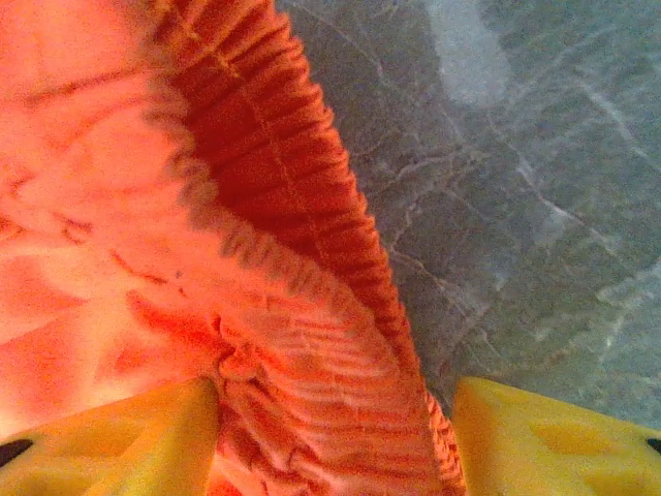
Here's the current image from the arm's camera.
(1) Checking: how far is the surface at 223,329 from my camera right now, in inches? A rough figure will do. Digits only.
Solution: 4
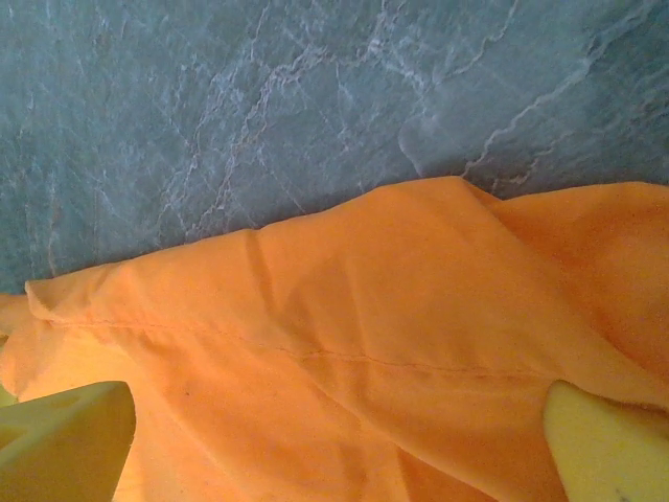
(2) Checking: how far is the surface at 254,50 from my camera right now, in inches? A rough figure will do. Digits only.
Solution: 5
